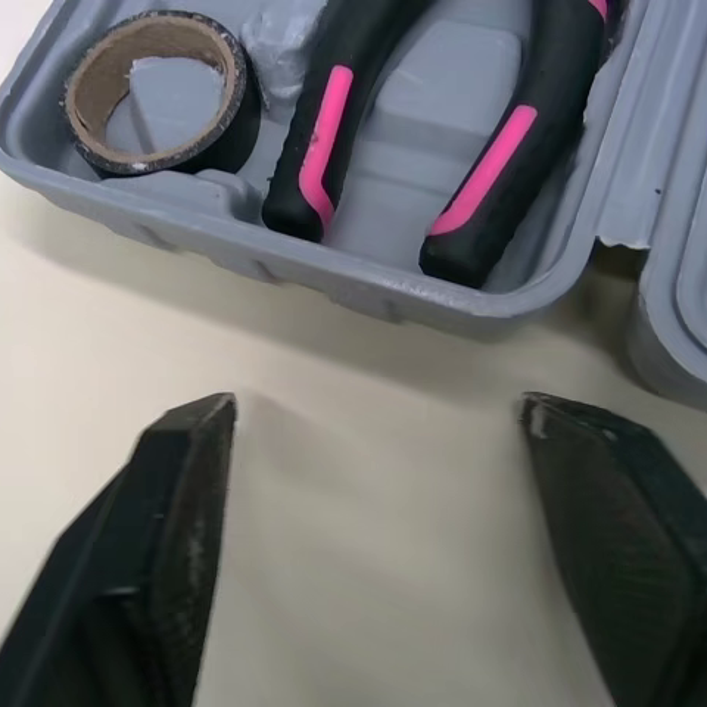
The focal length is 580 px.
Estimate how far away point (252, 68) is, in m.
0.120
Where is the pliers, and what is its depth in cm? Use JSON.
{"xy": [467, 242], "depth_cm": 9.3}
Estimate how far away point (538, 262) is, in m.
0.093
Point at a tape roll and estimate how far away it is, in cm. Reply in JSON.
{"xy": [159, 33], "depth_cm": 12.5}
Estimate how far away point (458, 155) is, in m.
0.114
